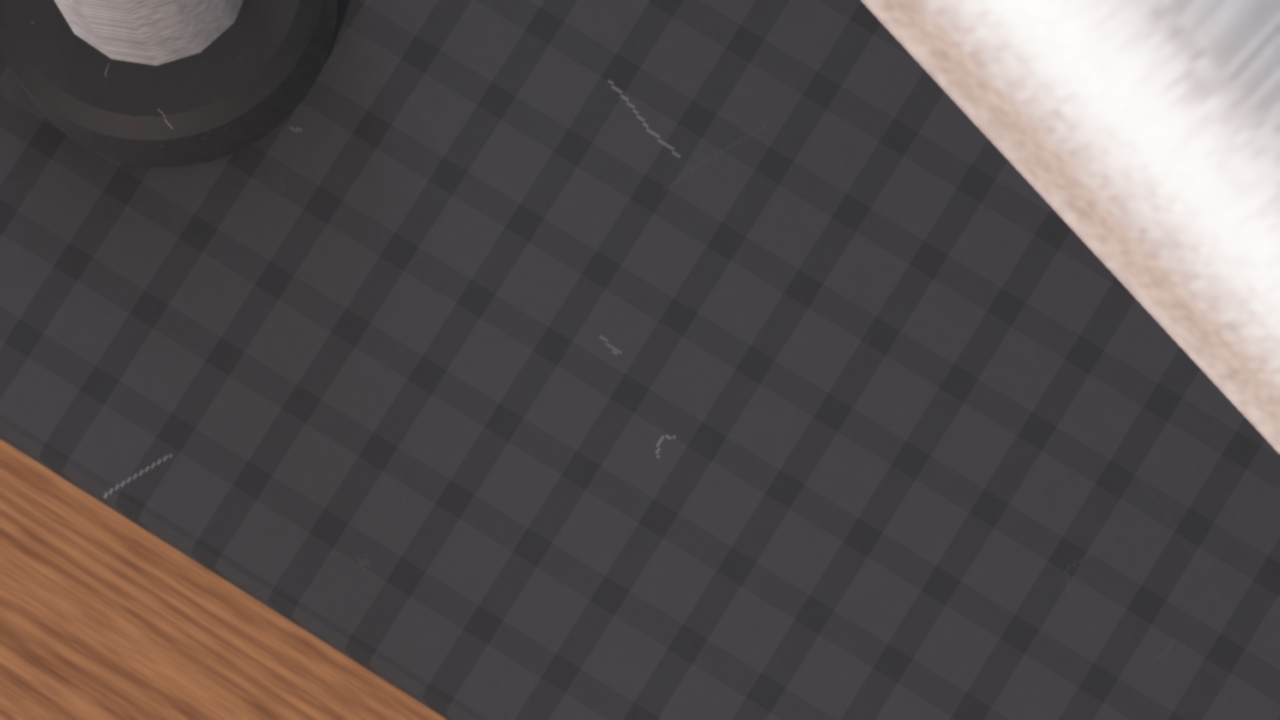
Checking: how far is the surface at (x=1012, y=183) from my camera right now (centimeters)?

approximately 100.2 cm

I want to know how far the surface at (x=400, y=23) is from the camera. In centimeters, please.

approximately 101.0 cm

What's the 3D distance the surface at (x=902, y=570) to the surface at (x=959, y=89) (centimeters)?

approximately 54.7 cm

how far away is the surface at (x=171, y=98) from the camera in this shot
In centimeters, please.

approximately 97.3 cm

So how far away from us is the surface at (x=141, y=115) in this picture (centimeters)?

approximately 97.2 cm

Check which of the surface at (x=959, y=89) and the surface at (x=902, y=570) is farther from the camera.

the surface at (x=902, y=570)

